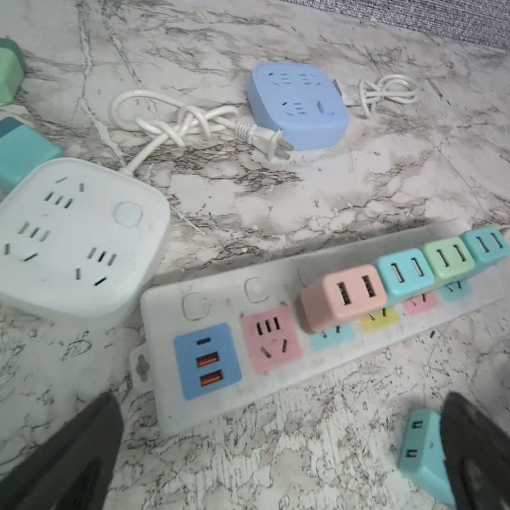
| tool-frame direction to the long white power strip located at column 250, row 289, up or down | Down. |
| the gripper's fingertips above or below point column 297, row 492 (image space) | Above. |
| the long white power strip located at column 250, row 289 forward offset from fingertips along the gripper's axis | 4.4 inches. |
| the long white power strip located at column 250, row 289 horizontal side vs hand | Left. |
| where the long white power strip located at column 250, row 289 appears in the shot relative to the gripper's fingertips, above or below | Above. |
